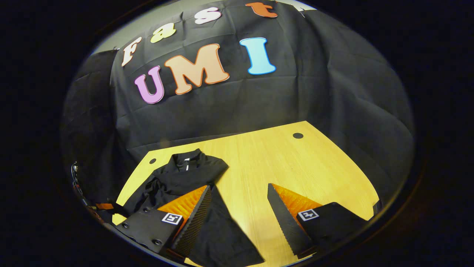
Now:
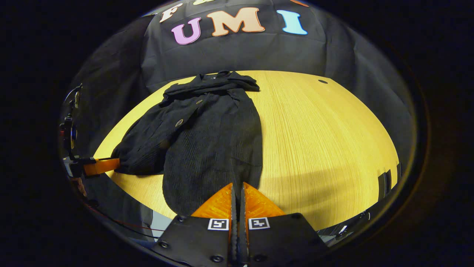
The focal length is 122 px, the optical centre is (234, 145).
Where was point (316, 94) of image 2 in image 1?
[291, 171]
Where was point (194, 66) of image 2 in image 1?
[167, 130]
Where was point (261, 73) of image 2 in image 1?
[233, 141]
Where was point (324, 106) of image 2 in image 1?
[298, 191]
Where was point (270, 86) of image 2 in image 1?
[243, 171]
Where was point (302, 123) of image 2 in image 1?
[271, 229]
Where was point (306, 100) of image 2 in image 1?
hidden
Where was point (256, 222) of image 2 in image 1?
on the gripper
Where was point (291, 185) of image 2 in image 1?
out of view
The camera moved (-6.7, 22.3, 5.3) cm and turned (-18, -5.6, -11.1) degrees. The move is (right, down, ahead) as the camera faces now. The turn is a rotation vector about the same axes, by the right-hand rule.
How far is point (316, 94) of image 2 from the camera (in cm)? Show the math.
Match in image 1: (291, 171)
Lens distortion: too large to triangulate
Depth by eye ≈ 32.6 cm
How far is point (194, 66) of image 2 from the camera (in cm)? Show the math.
Match in image 1: (167, 130)
Lens distortion: too large to triangulate
Depth by eye ≈ 70.9 cm
